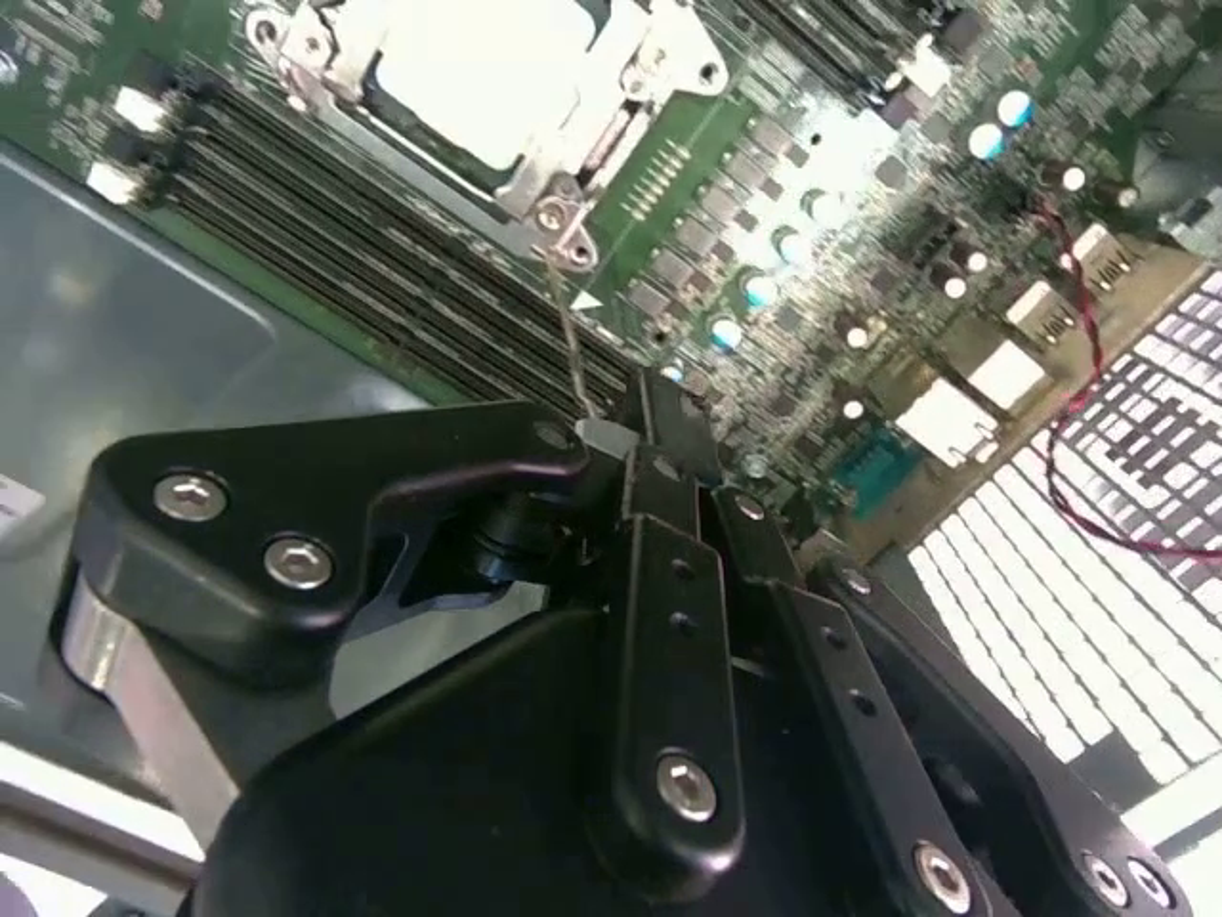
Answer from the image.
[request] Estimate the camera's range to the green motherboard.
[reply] 19.9cm.
